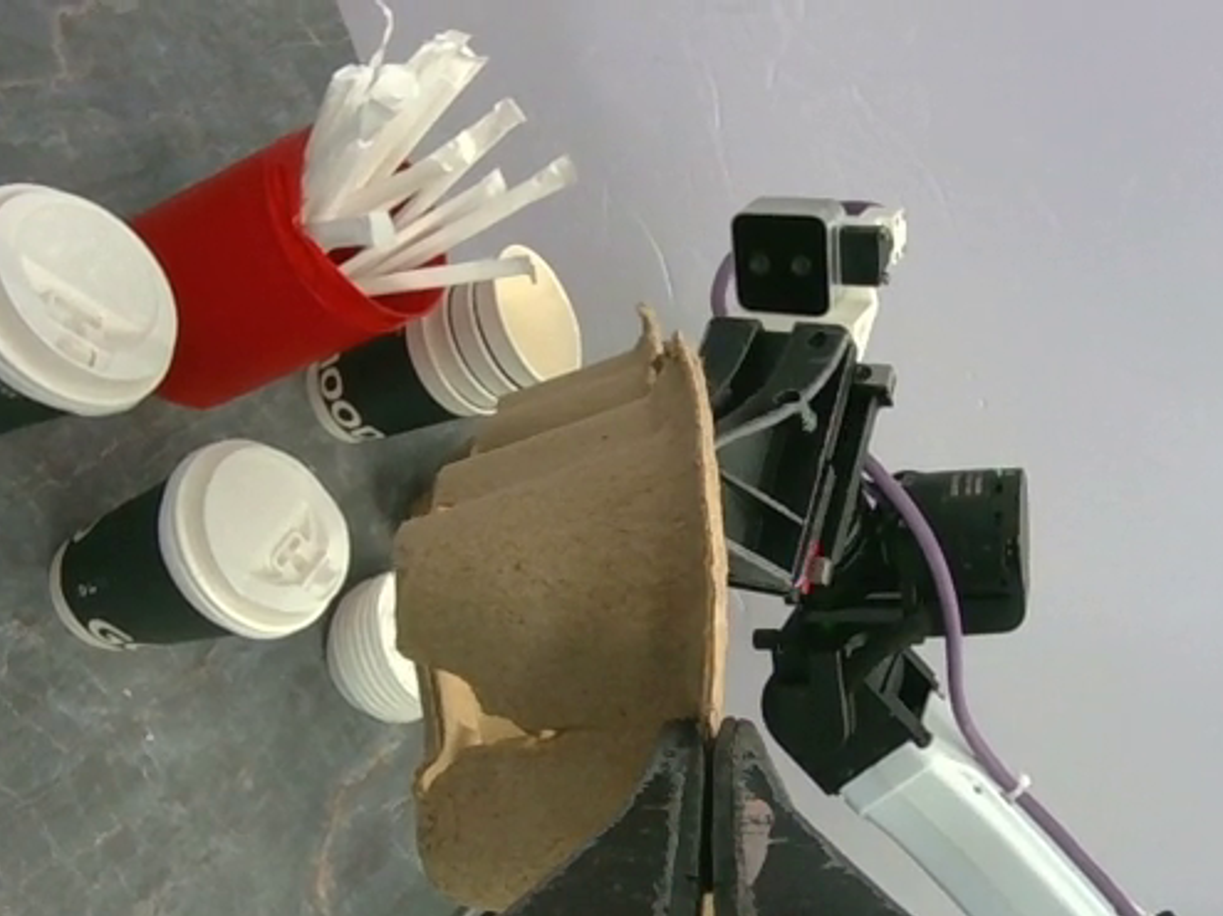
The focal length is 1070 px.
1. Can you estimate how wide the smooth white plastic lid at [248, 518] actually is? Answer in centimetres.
8.7 cm.
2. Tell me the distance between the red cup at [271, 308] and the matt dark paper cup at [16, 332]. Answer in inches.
5.6 in.
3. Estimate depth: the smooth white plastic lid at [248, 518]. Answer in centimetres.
46.7 cm.
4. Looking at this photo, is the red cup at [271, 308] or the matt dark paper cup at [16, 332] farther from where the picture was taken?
The red cup.
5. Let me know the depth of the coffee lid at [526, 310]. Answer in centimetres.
62.2 cm.
